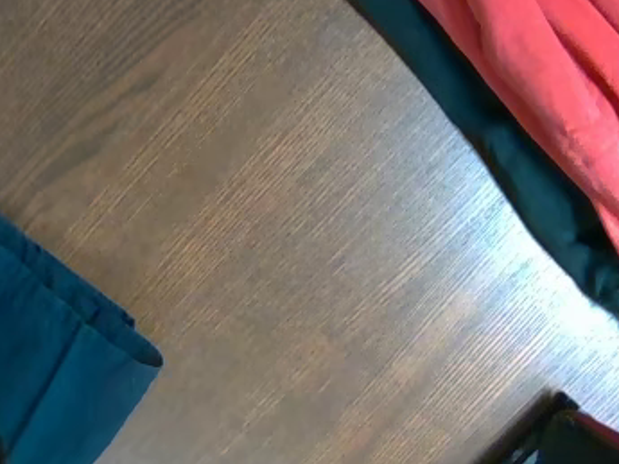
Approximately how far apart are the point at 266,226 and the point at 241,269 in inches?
1.19

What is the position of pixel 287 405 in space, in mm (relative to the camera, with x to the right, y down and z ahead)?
(-14, 110, 371)

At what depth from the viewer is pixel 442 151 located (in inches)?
13.81

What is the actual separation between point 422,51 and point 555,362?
217mm

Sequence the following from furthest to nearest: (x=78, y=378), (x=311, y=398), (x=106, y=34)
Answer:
(x=311, y=398)
(x=78, y=378)
(x=106, y=34)

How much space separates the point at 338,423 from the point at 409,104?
20.4 centimetres

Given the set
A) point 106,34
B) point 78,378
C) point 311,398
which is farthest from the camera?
point 311,398

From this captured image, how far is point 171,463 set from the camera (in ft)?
1.210

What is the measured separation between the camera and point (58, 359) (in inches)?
13.40

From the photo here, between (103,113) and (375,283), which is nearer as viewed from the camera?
(103,113)

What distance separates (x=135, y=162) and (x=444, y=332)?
0.216m

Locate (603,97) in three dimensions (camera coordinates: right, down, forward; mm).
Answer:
(159, -73, 326)

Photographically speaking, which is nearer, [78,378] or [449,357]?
[78,378]

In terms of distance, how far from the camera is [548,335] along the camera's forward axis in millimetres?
383

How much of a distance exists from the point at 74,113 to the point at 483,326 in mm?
280

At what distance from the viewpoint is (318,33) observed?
32.9cm

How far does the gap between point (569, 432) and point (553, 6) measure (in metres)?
0.283

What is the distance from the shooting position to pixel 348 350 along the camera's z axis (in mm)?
369

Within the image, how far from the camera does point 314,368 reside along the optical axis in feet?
1.207

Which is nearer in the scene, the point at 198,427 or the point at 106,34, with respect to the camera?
the point at 106,34

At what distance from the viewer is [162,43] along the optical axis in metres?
0.320

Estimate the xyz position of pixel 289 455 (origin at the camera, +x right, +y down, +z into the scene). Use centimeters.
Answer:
(-1.3, 14.5, 37.8)

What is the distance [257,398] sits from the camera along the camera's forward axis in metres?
0.367
